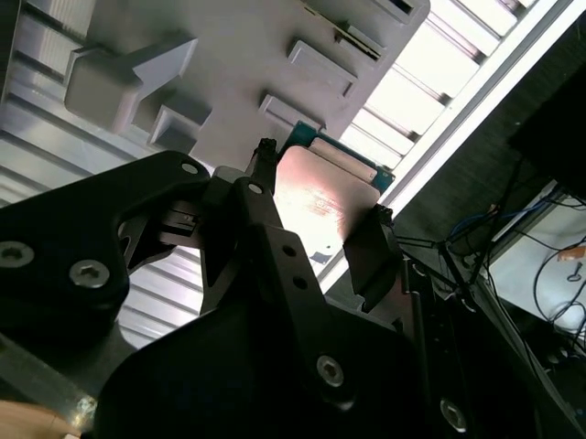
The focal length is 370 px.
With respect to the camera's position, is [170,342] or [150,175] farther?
[150,175]

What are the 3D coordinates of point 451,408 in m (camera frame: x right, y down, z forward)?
(0.030, 0.036, 0.068)

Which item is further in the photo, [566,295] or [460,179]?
[566,295]

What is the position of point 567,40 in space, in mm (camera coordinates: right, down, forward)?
(794, -511, 1035)

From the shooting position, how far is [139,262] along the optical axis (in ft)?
0.321

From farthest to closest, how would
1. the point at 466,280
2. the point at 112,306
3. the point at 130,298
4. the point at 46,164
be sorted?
the point at 466,280
the point at 130,298
the point at 46,164
the point at 112,306

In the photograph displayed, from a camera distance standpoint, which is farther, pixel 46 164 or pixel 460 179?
pixel 460 179

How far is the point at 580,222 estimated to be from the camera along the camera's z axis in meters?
1.195

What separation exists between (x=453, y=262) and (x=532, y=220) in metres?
0.293

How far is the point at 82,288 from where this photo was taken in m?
0.060

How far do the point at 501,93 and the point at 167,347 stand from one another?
0.341 meters

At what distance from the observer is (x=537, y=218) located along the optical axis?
1.192 meters

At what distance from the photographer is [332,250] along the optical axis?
15.8 centimetres

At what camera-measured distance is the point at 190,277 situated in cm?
42.8

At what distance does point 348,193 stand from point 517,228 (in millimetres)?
1306

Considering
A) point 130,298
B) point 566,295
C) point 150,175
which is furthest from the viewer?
point 566,295

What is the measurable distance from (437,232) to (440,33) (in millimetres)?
1244

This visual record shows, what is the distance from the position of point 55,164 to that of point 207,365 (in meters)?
0.368

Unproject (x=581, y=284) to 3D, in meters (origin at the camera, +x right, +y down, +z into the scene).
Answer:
(1.093, 0.253, 1.351)

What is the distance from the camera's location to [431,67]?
29.7cm

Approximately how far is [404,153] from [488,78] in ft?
0.297

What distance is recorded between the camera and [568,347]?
163.3cm

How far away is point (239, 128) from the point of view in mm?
321
